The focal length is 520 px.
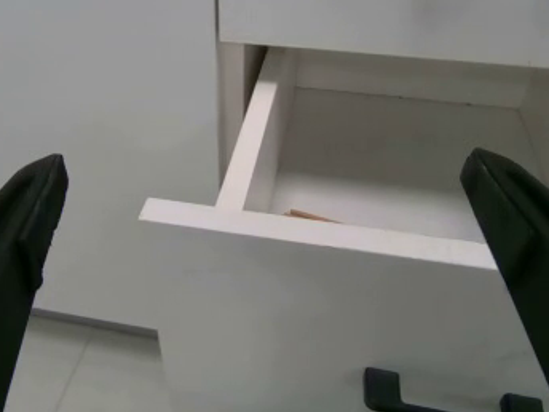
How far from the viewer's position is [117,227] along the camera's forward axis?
1.874ft

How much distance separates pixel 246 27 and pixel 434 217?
267 mm

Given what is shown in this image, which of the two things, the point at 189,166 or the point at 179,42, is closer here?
the point at 179,42

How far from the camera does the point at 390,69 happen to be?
65.2cm

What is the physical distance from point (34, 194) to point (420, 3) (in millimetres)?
349

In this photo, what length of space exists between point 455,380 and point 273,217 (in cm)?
15.5

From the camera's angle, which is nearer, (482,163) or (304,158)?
(482,163)

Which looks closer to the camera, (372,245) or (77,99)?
(372,245)

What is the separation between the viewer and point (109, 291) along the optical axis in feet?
2.120

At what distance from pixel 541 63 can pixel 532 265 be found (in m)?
0.348

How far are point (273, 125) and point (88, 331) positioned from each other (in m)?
0.489

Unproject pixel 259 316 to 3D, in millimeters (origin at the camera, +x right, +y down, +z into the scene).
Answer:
(-10, 67, 316)

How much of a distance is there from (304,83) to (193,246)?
44.2cm

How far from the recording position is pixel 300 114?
64.2cm

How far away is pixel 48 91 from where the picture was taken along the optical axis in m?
0.468

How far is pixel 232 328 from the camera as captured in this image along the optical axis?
32.7 cm

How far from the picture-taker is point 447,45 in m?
0.401

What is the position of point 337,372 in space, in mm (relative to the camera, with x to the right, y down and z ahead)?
(40, 108, 342)

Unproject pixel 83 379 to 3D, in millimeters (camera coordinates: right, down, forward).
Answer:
(-271, 246, 720)

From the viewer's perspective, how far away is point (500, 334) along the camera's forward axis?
0.293 metres

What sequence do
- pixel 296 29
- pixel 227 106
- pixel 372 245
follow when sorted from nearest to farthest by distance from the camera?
pixel 372 245
pixel 296 29
pixel 227 106

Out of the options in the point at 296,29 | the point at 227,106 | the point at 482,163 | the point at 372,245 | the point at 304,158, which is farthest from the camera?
the point at 304,158

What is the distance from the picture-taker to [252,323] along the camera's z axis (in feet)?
1.054
